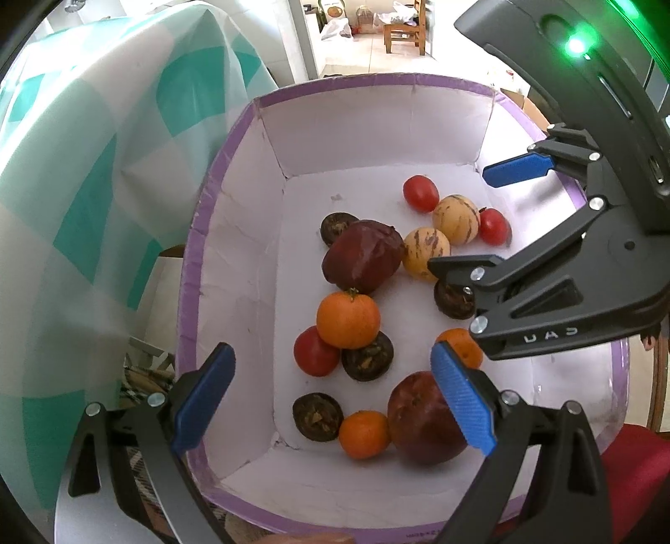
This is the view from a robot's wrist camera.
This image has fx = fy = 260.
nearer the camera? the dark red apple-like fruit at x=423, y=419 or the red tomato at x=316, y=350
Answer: dark red apple-like fruit
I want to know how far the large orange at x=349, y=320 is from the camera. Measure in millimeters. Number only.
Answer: 172
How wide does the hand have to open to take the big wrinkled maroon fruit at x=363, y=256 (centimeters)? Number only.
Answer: 6.3
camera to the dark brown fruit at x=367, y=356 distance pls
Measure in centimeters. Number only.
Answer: 18.7
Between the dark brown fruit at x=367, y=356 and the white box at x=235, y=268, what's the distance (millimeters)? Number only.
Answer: 120
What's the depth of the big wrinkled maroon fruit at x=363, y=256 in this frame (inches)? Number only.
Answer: 7.3
